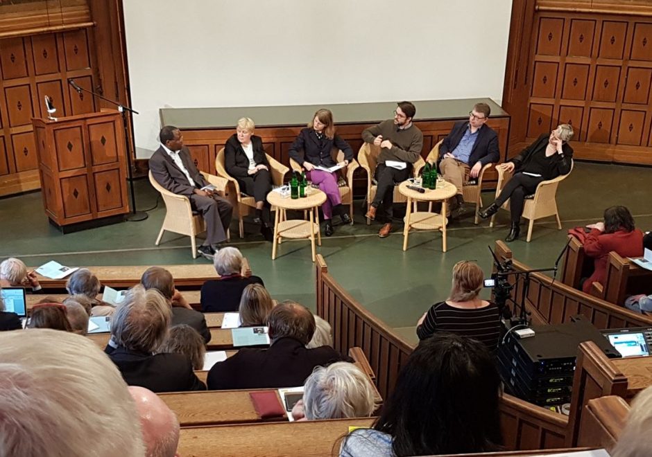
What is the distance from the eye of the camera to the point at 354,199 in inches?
321

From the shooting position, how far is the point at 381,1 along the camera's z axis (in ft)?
27.1

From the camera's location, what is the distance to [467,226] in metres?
7.48

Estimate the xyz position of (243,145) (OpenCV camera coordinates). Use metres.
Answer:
(-0.80, -0.81, 7.21)

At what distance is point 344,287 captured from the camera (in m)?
6.23

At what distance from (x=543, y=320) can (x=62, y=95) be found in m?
5.67

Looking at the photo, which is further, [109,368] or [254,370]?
[254,370]

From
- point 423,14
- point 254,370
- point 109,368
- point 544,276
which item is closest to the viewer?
point 109,368

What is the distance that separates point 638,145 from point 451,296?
600 centimetres

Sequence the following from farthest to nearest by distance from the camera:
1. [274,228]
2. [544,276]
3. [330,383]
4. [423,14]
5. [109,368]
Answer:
[423,14], [274,228], [544,276], [330,383], [109,368]

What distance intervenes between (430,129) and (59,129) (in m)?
3.78

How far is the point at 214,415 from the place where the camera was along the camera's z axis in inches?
112

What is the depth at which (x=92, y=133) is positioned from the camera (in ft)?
22.6

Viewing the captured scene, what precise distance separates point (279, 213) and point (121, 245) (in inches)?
59.0

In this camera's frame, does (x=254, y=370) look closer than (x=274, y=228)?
Yes

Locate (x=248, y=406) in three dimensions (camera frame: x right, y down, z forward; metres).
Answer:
(-0.30, 0.70, 2.93)

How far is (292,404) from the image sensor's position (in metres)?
2.98

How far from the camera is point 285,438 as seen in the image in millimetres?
2443

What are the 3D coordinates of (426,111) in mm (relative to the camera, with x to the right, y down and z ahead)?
(1123, -1301, 8273)

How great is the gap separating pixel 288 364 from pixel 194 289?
239 cm

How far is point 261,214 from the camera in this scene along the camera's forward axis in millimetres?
7082

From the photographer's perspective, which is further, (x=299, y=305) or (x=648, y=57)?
(x=648, y=57)

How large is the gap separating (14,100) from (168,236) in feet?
7.66
